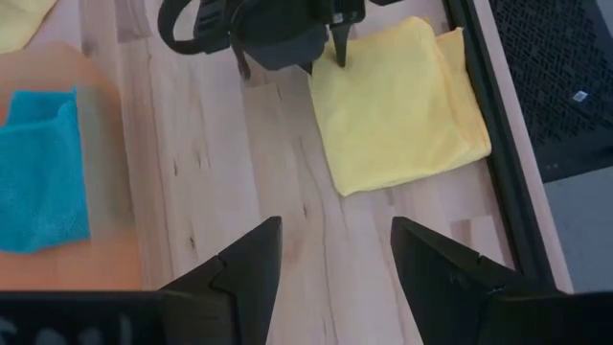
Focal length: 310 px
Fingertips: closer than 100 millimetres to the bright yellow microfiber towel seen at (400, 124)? no
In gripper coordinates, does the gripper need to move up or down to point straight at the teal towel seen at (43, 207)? down
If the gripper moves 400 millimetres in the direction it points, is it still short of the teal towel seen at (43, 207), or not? no
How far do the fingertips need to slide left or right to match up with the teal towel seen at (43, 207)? left by 27.5 centimetres
